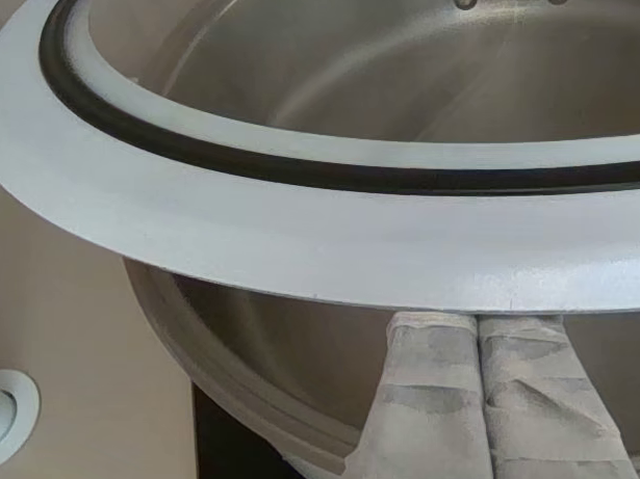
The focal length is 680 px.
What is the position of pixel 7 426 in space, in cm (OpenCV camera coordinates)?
(-16.1, 9.9, 37.3)

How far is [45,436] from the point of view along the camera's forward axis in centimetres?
36.4

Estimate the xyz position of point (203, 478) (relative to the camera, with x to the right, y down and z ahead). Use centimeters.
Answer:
(-5.4, 11.3, 32.3)

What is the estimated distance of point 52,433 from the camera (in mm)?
364

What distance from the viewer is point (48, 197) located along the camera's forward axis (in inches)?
5.63

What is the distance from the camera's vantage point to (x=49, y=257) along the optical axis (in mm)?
443

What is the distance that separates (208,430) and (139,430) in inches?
1.49

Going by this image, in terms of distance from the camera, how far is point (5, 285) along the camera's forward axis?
43.9cm

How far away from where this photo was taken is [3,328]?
41.7cm

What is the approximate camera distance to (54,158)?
146 millimetres

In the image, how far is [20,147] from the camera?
0.153 m

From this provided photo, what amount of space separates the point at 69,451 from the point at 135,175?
0.266 metres

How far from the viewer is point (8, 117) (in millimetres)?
161

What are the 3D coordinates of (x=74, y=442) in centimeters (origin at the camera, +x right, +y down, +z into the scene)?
(-12.3, 10.4, 35.7)
